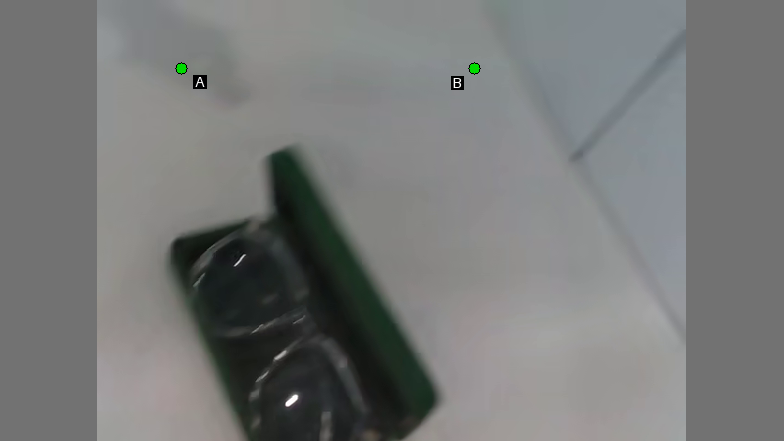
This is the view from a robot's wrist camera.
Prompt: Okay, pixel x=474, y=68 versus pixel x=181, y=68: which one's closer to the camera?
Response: pixel x=181, y=68

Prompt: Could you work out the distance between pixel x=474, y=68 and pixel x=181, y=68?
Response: 27.9 cm

